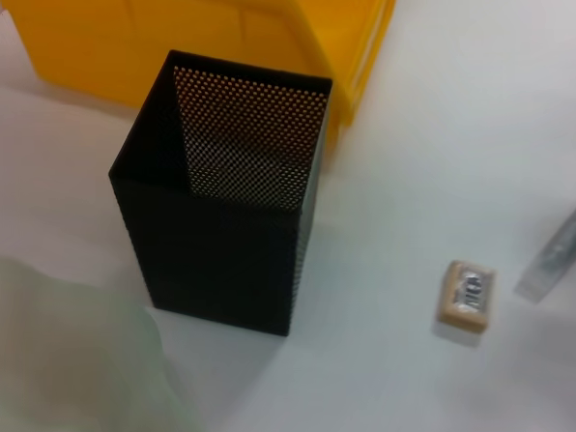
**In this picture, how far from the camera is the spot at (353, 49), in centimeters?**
Roughly 38 centimeters.

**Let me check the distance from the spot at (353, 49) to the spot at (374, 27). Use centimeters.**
roughly 3 centimeters

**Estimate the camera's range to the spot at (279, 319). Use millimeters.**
That's 280 millimeters.

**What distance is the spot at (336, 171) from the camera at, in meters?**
About 0.36 meters.

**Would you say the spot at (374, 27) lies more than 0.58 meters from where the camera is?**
no

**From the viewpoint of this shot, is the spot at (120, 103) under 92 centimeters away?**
yes

